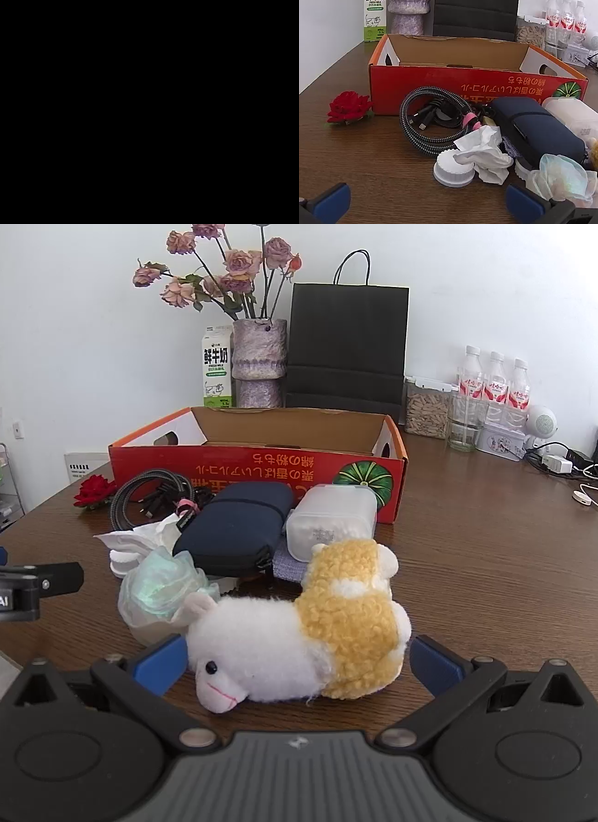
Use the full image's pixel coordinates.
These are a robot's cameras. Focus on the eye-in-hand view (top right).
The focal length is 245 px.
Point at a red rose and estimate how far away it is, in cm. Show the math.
Location: (349, 107)
Edge pixels: (349, 91), (349, 123)
Apparent size = 123 - 91 = 32 px
True size ≈ 4.1 cm
Depth = focal length * true size / apparent size = 245 * 4.1 / 32 = 31.4 cm
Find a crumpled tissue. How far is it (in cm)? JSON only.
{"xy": [485, 154], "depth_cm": 21.7}
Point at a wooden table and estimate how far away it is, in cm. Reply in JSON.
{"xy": [306, 154], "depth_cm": 25.0}
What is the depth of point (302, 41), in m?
0.839
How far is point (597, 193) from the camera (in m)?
0.158
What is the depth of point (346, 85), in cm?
42.2
